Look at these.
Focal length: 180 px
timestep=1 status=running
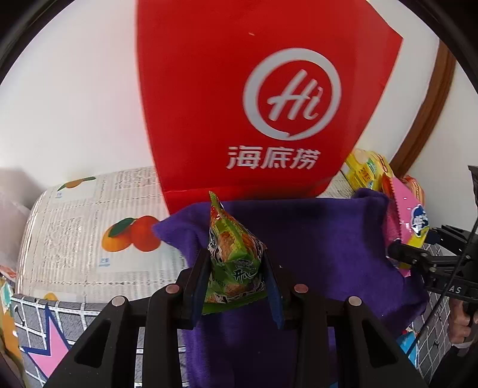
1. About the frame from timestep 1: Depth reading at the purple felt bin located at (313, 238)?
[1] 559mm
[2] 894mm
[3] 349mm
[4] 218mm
4
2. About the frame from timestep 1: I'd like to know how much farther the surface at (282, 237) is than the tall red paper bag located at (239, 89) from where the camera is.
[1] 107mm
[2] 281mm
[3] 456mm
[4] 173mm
1
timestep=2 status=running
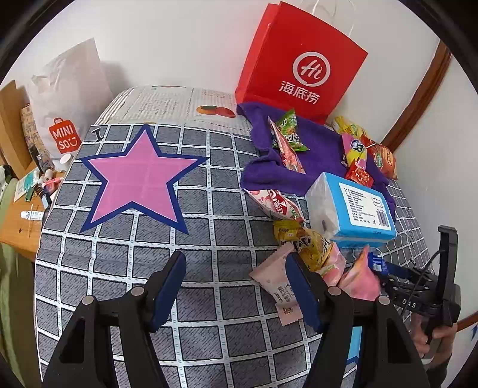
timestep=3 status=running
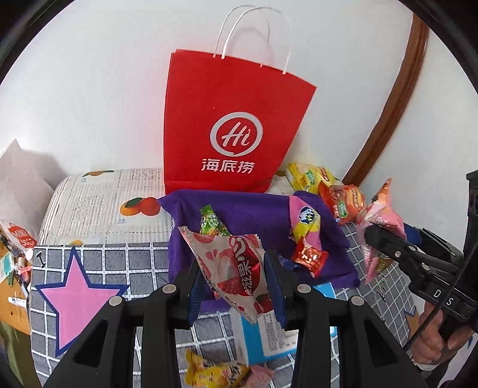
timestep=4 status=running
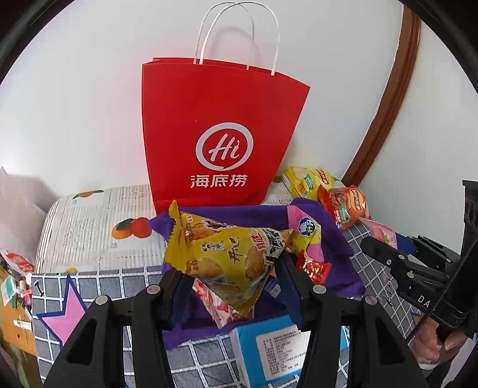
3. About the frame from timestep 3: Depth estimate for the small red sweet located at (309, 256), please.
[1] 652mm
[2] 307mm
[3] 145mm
2
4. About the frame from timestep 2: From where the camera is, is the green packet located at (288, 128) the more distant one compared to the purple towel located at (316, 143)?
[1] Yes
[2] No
2
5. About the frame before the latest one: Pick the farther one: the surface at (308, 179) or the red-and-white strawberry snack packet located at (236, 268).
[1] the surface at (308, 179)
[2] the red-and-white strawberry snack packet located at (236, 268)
1
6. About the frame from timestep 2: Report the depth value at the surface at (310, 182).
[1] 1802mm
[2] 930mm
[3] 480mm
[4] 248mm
4
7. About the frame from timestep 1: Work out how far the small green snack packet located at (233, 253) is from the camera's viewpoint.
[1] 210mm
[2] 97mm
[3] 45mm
2
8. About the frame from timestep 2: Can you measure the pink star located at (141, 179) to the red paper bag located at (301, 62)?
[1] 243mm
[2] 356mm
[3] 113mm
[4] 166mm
2
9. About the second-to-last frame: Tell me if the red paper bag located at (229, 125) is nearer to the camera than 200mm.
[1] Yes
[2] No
2
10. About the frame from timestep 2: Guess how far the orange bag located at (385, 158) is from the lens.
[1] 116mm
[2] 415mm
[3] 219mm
2
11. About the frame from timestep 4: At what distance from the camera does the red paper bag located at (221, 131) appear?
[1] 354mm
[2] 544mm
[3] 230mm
3
